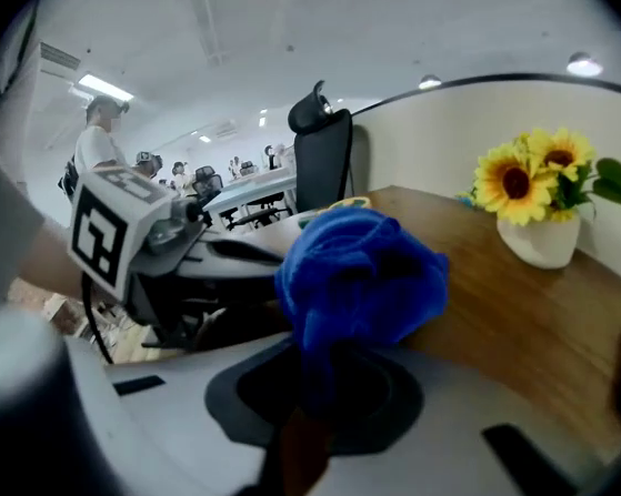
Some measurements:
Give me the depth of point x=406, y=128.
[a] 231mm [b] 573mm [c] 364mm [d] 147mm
[c] 364mm
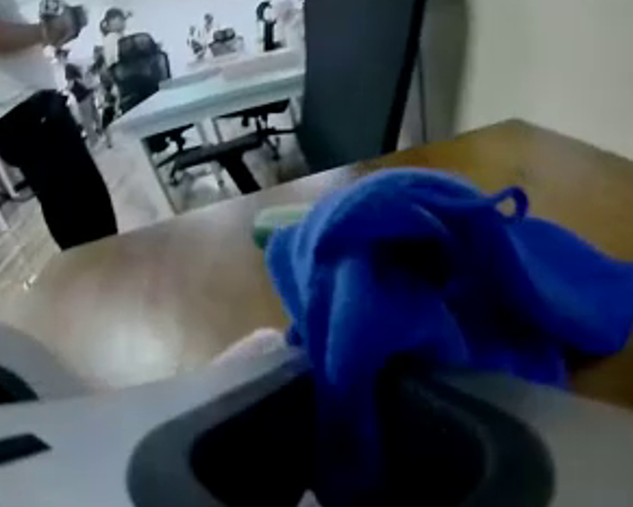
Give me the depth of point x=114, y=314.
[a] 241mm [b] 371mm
[a] 241mm
